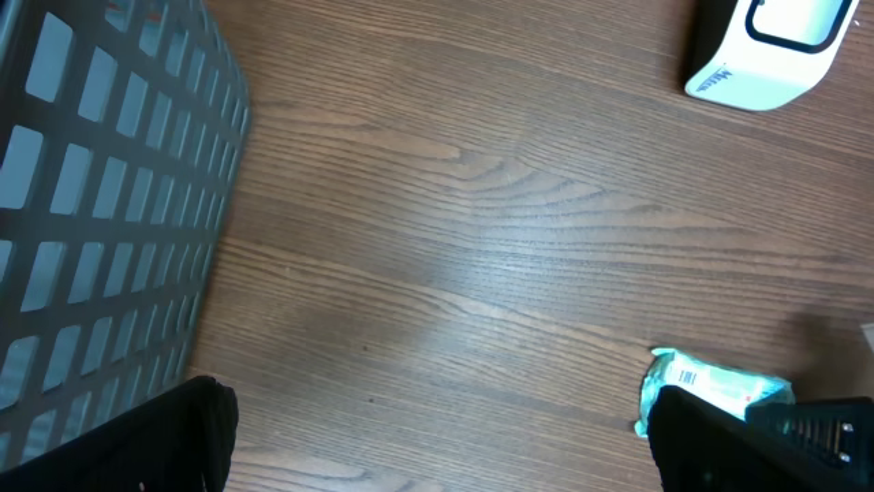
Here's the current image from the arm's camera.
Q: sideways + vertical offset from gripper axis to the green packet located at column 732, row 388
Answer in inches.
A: 10.2in right, then 8.3in down.
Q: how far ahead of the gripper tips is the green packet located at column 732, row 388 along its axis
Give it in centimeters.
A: 22.4cm.
